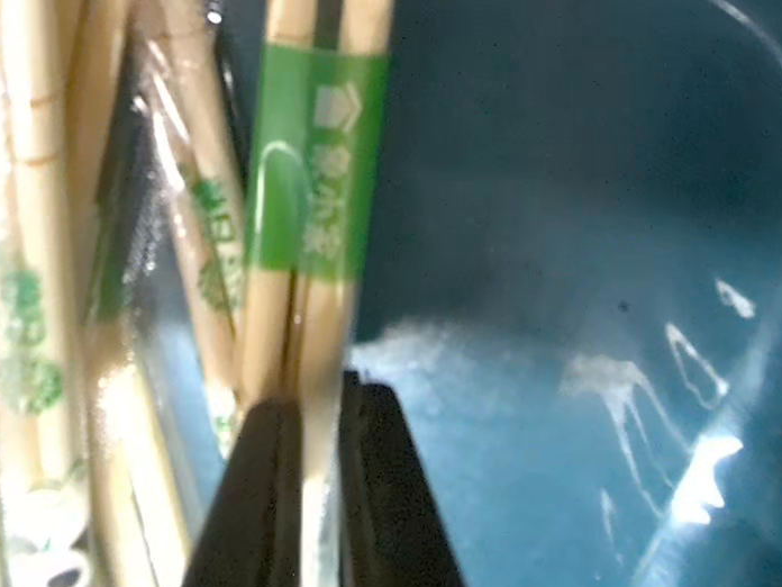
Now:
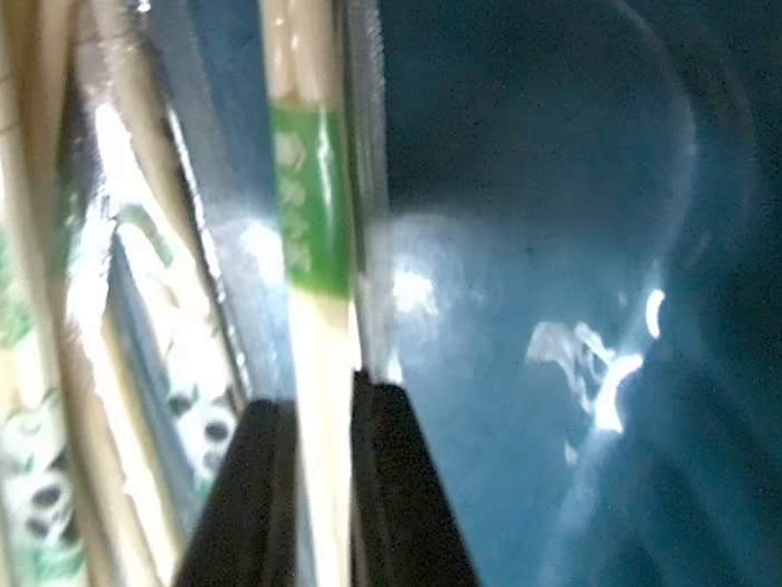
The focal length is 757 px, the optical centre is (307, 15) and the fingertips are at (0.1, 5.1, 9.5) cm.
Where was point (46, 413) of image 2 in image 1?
[71, 487]
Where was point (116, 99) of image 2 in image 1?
[172, 124]
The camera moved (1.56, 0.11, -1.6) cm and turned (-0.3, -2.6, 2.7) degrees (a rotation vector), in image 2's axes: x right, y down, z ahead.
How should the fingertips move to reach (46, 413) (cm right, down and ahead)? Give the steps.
Same point in image 1: (71, 487)
Lens distortion: small
Corrected for the turn = (71, 487) rotated by (0.3, 2.6, -2.7) degrees = (131, 485)
Parallax in x = 131 - 46 = 85 px
Pixels from centre = 131 - 307 = -176 px
Depth = (focal length × move right - pixels from centre × move ahead) / parallax = (757 × 1.56 - (-176) × (-1.6)) / 85 = (1180.92 - 281.6) / 85 = 899.32 / 85 = 10.6 cm
Right of the camera ≈ -3.7 cm
Down from the camera ≈ 5.2 cm
Offset = (right, down, depth) - fingertips = (-3.7, 5.2, 10.6) - (0.1, 5.1, 9.5) = (-3.8, 0.1, 1.1) cm
If I closed now, would that point be between the fingertips? maybe
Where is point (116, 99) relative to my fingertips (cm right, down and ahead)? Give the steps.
Same point in image 1: (172, 124)
Lens distortion: small
Corrected for the turn = (172, 124) rotated by (0.3, 2.6, -2.7) degrees = (212, 125)
Parallax in x = 212 - 116 = 96 px
Pixels from centre = 212 - 307 = -95 px
Depth = (focal length × move right - pixels from centre × move ahead) / parallax = (757 × 1.56 - (-95) × (-1.6)) / 96 = (1180.92 - 152) / 96 = 1028.92 / 96 = 10.7 cm
Right of the camera = (x - centre x) × depth / focal length = (116 - 307) × 10.7 / 757 = -2.7 cm
Down from the camera = (y - centre y) × depth / focal length = (99 - 15) × 10.7 / 757 = 1.2 cm
Offset = (right, down, depth) - fingertips = (-2.7, 1.2, 10.7) - (0.1, 5.1, 9.5) = (-2.8, -3.9, 1.2) cm
If I closed now, would that point be between the fingertips? no
